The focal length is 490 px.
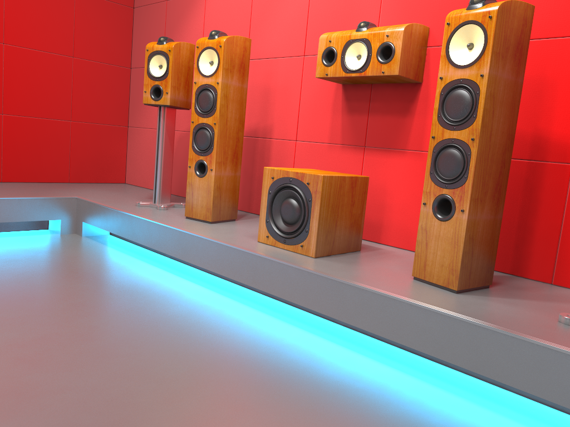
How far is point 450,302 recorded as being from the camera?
65.0 inches

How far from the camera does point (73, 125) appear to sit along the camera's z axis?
3986 millimetres

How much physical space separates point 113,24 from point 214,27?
44.6 inches

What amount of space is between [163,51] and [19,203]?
129cm

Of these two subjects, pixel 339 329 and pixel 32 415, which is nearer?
pixel 32 415

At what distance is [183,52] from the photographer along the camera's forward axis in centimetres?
305

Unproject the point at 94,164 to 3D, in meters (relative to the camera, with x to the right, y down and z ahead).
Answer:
(-1.61, -0.41, 4.17)

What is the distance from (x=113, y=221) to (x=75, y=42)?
1795 mm

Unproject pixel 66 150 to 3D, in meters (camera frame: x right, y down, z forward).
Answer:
(-1.76, -0.51, 3.98)

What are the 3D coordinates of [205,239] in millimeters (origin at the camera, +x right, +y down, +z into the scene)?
(-381, 126, 2353)

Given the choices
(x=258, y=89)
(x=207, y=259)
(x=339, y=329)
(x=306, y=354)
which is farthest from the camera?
(x=258, y=89)

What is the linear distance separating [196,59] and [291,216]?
3.70ft

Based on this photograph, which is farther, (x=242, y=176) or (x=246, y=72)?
(x=242, y=176)

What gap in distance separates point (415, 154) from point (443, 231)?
0.74 metres

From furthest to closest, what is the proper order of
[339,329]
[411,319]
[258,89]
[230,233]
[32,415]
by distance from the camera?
[258,89] → [230,233] → [339,329] → [411,319] → [32,415]

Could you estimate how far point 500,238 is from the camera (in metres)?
2.18

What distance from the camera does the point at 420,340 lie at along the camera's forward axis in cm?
160

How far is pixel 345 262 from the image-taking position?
2107 millimetres

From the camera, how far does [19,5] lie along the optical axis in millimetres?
3570

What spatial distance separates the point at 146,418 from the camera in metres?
1.25

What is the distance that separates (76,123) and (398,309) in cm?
331

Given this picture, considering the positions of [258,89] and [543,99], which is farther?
[258,89]

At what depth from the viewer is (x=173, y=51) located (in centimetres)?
296
